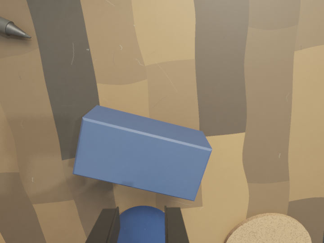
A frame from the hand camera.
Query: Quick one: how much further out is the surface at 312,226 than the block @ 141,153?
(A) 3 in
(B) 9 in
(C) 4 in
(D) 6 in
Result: (A)
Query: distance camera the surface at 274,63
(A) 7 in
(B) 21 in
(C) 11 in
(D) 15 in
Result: (A)
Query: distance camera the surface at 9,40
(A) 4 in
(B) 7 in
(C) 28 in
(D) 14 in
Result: (B)
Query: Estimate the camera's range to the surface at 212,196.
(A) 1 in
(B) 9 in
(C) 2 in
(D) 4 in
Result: (B)
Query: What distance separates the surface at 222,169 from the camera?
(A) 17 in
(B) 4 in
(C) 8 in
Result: (C)
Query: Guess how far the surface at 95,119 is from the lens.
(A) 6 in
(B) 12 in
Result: (A)
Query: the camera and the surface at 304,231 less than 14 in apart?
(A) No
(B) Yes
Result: (B)
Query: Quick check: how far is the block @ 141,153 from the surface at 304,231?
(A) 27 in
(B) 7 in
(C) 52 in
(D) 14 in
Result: (B)
